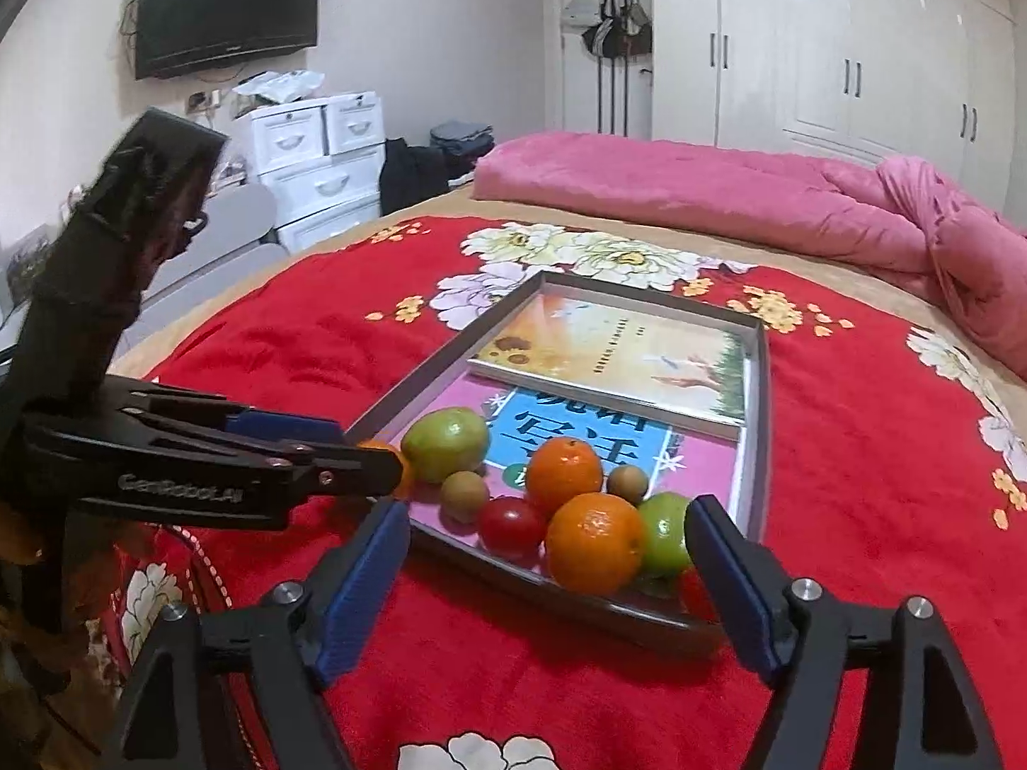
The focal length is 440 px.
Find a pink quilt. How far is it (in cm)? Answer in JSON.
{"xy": [836, 208], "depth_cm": 59.2}
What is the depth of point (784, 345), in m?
0.36
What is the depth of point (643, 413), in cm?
29.0
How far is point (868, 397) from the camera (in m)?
0.29
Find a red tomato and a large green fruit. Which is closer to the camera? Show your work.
Red tomato: pixel (509, 524), depth ≈ 19.3 cm
Large green fruit: pixel (450, 441), depth ≈ 22.4 cm
Comparison: 19.3 < 22.4
Closer to the camera: red tomato
